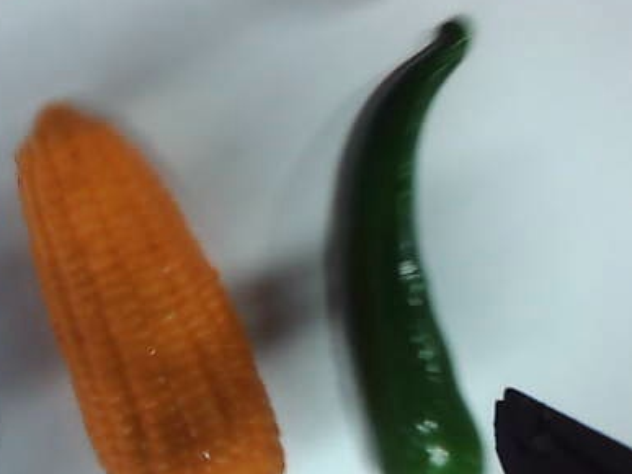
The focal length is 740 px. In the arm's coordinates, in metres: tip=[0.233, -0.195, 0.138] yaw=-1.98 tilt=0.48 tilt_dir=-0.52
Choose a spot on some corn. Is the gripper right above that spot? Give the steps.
Corn: at (151, 332)
Going straight down, the gripper lands at: (236, 399)
Gap right in the picture ~ -0.021 m
Gap up in the picture ~ 0.017 m
Picture right, in the arm's axes = (cos(yaw), sin(yaw)) = (cos(-1.98), sin(-1.98)) = (-0.398, -0.917)
Picture up, in the arm's axes = (-sin(yaw), cos(yaw)) = (0.917, -0.398)
Move = gap right * picture right + gap up * picture up = -0.021 * (-0.398, -0.917) + 0.017 * (0.917, -0.398) = (0.024, 0.012) m
Target = tip + move = (0.233, -0.195) + (0.024, 0.012) = (0.257, -0.183) m
Distance to move = sqrt(0.024**2 + 0.012**2) = 0.027 m
Lined up (within 0.02 m)? 0.027 >= 0.02, so no
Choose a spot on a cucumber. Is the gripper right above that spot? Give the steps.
Cucumber: at (402, 298)
Going straight down, the gripper lands at: (236, 399)
Gap right in the picture ~ 0.051 m
Gap up in the picture ~ 0.028 m
Picture right, in the arm's axes = (cos(yaw), sin(yaw)) = (cos(-1.98), sin(-1.98)) = (-0.398, -0.917)
Picture up, in the arm's axes = (-sin(yaw), cos(yaw)) = (0.917, -0.398)
Move = gap right * picture right + gap up * picture up = 0.051 * (-0.398, -0.917) + 0.028 * (0.917, -0.398) = (0.005, -0.058) m
Target = tip + move = (0.233, -0.195) + (0.005, -0.058) = (0.238, -0.253) m
Distance to move = sqrt(0.005**2 + (-0.058)**2) = 0.058 m
Lined up (within 0.02 m)? 0.058 >= 0.02, so no
